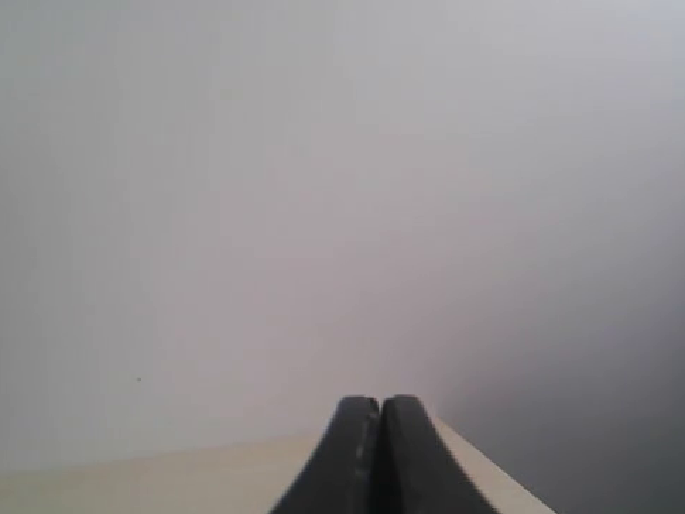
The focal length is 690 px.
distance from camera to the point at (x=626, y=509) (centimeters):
92
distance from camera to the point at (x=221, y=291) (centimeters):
69
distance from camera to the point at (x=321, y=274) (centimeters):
72
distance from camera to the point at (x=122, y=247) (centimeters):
65
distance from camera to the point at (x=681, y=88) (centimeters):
80
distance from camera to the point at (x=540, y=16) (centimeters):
72
